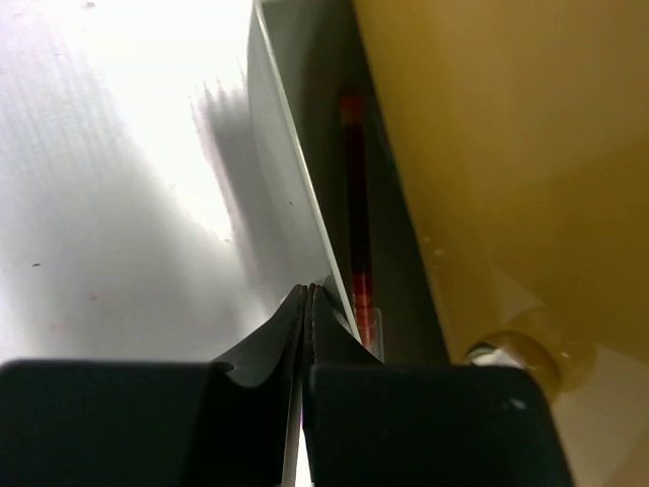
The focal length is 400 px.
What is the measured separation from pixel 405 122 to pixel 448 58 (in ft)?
0.079

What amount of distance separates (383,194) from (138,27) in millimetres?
132

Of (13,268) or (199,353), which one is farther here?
(199,353)

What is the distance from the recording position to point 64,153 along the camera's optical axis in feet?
0.568

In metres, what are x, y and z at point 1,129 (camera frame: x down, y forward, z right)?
(-0.050, 0.164, -0.135)

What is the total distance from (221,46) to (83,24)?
5.7 cm

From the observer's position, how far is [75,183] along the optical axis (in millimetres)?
177

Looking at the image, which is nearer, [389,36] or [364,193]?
[389,36]

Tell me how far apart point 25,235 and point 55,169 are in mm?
32

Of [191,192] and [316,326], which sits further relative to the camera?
[191,192]

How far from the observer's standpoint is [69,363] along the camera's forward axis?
0.112 feet

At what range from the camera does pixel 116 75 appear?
0.175 m

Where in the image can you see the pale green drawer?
(285, 194)

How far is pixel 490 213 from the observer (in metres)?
0.094

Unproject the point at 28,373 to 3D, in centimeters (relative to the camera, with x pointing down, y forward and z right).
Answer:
(1.1, 3.3, -2.5)

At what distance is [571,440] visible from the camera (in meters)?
0.097

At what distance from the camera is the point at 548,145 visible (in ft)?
0.246

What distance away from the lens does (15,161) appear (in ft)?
0.550
